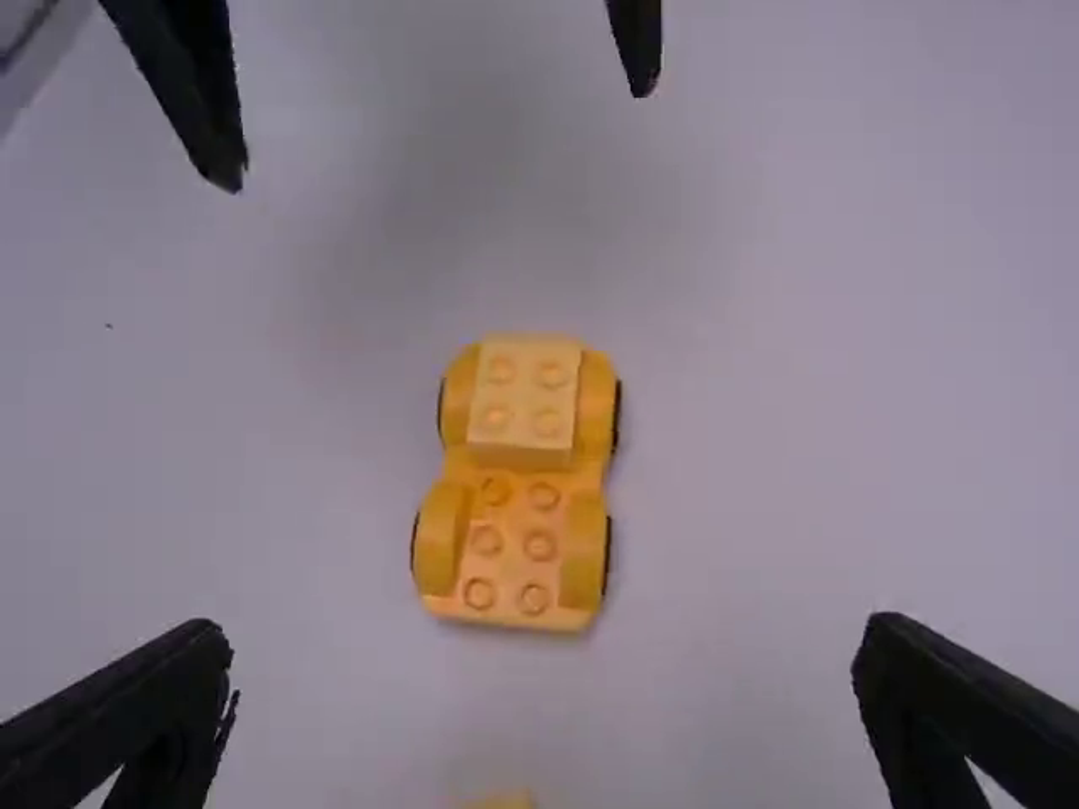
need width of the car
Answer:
Approx. 53 mm
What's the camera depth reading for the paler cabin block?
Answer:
Approx. 202 mm
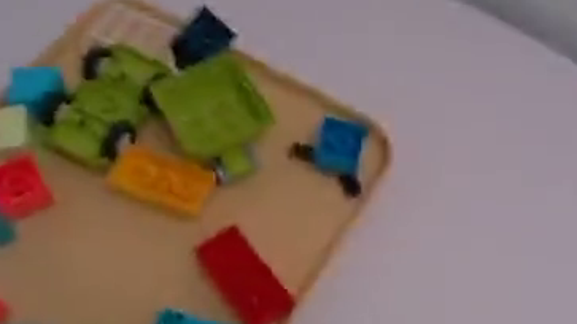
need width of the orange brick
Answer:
Approx. 37 mm
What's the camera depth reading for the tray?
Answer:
Approx. 405 mm
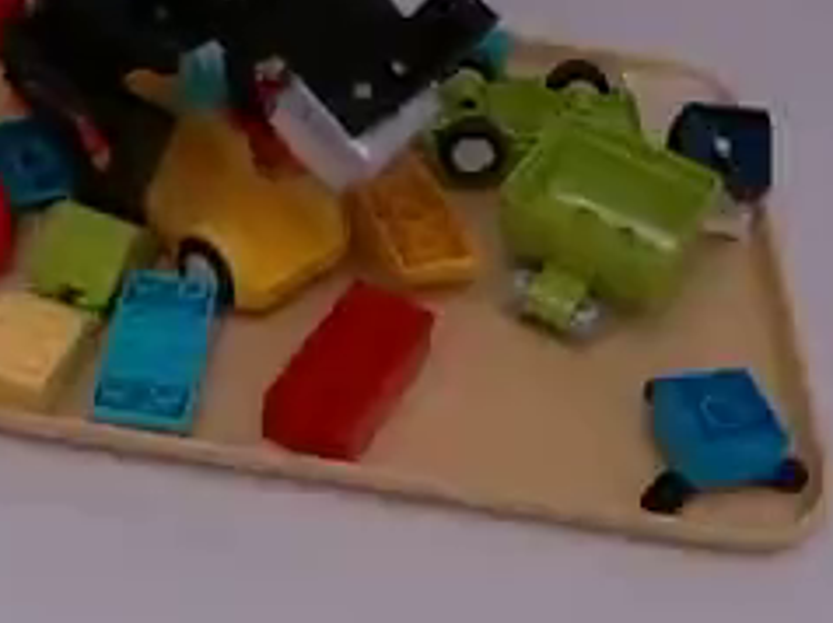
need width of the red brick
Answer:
Approx. 35 mm
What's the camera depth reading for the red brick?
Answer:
Approx. 446 mm
